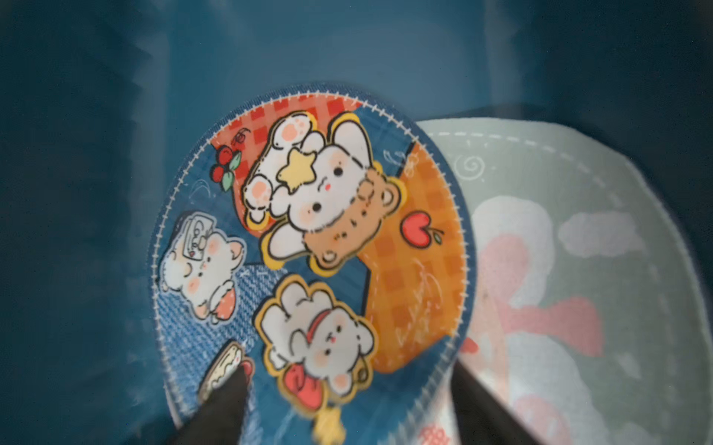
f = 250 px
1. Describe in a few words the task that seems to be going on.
Picking up a round cartoon mat
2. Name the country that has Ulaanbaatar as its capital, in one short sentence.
Ulaanbaatar is the capital of Mongolia.
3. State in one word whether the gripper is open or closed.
Open
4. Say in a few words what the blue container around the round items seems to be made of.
Probably smooth plastic
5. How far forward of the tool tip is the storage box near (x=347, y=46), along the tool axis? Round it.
4 in ahead.
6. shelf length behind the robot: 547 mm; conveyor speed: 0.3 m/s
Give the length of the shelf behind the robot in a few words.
547 mm
